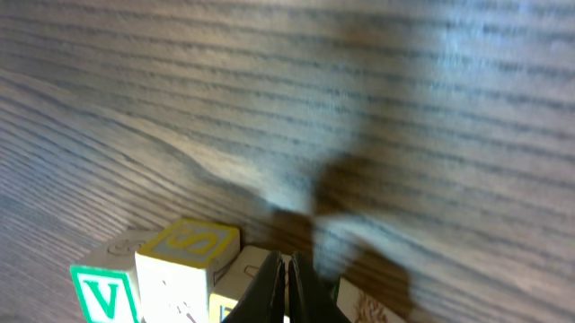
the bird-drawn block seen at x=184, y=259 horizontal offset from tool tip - left 35 millimetres
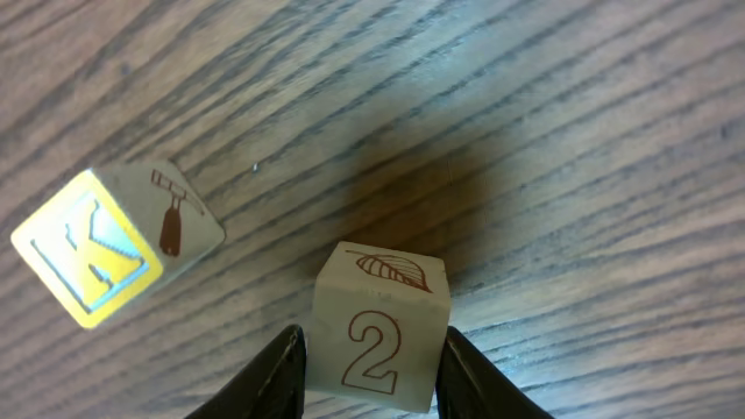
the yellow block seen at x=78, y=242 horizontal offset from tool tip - left 68 millimetres
